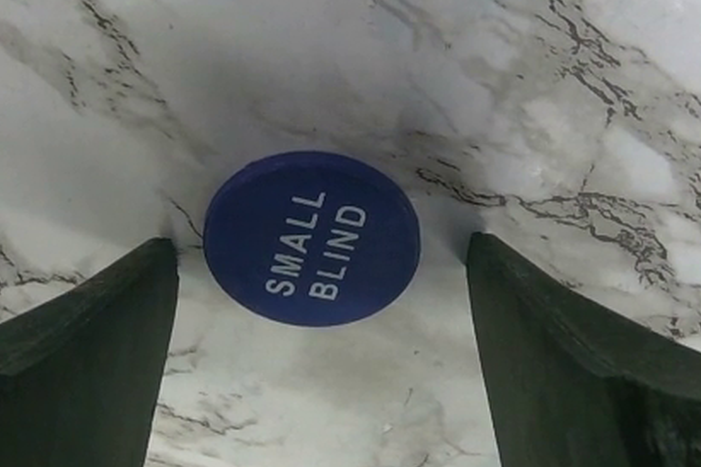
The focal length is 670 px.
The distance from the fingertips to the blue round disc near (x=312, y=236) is 7mm.
